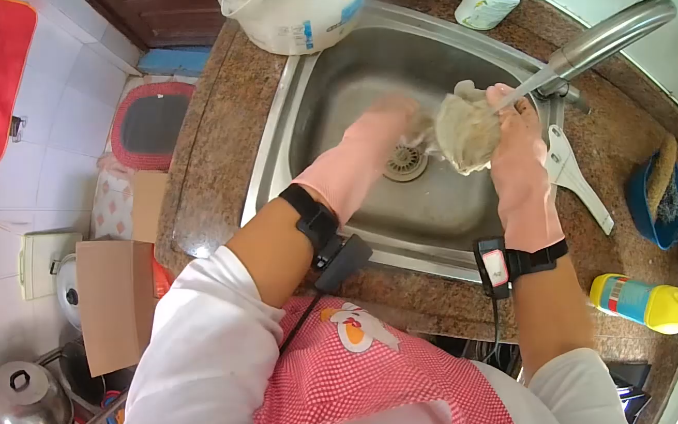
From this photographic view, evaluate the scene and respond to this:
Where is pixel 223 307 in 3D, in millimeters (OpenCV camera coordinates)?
(-84, 67, 209)

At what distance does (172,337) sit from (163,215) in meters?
0.27

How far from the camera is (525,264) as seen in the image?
0.29 meters

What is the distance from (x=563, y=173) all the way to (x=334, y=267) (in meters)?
0.39

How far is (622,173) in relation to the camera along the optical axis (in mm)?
425

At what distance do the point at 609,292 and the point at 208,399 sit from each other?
55.5cm

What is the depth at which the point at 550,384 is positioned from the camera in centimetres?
21.6

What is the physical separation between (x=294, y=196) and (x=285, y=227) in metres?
0.04

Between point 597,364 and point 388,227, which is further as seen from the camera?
point 388,227

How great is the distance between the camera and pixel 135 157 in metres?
1.27

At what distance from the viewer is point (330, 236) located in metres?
0.31

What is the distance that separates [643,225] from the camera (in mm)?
378

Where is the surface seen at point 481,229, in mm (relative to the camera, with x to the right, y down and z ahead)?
(260, 30, 536)

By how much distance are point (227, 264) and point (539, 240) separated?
11.62 inches

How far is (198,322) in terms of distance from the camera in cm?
19.8

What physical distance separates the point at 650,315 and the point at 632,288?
0.193 ft

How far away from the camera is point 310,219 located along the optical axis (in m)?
0.29

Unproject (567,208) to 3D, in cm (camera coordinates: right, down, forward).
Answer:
(37.2, -1.1, 42.1)

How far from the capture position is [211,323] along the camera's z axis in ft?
0.65
